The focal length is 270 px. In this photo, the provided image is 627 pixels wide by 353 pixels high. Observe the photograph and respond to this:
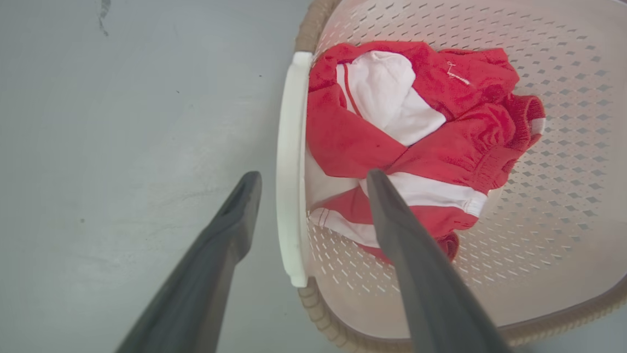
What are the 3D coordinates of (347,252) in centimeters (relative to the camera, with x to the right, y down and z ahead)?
(3.1, 7.0, 25.4)

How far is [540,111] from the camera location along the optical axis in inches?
9.52

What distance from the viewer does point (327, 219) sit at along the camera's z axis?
267mm

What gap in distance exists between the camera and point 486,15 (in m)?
0.201

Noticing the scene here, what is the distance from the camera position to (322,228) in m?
0.267

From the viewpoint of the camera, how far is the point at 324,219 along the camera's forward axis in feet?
0.875

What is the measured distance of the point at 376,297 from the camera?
0.212 meters

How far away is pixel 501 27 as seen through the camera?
214mm

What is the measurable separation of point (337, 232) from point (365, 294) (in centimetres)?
7.0

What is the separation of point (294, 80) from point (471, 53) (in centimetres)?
19.8

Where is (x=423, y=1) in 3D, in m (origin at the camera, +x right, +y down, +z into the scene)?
(0.080, -0.128, 0.184)

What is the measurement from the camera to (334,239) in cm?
26.2

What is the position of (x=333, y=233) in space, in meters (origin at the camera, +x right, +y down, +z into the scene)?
(0.020, 0.056, 0.269)

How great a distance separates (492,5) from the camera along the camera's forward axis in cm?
19.0
